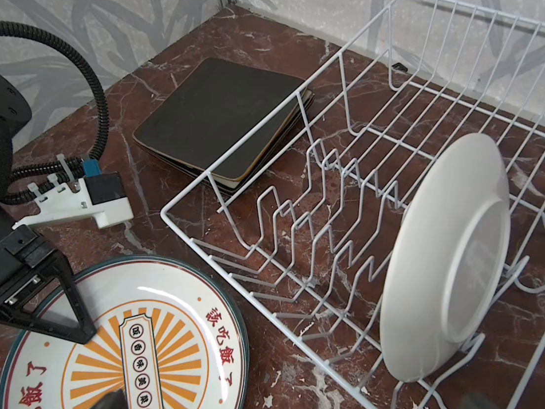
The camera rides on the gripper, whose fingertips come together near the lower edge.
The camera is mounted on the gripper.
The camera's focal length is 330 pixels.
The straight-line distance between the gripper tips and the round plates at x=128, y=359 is 31 centimetres.
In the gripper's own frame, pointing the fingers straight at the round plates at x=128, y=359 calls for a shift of 16 centimetres left and 19 centimetres down.
